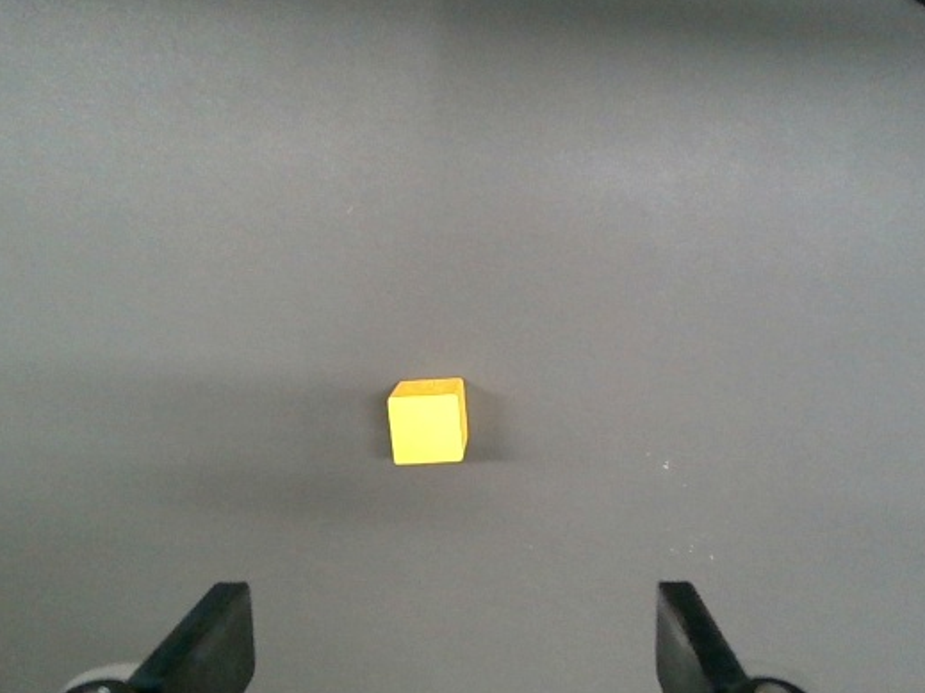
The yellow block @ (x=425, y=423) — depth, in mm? 490 millimetres
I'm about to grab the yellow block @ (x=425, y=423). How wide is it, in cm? 5.9 centimetres
